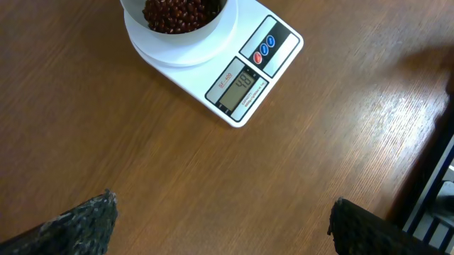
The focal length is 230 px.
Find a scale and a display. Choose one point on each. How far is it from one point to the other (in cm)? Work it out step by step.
Scale: at (225, 64), depth ≈ 29.5 cm
Display: at (240, 87), depth ≈ 29.5 cm
Difference across the image ≈ 3.4 cm
Depth difference = 29.5 − 29.5 = 0.0 cm
Total distance = √(difference across the image² + depth difference²) = √(3.4² + 0.0²) = 3.4 cm
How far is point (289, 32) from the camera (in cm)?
30.6
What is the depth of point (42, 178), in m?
0.298
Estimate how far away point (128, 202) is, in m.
0.294
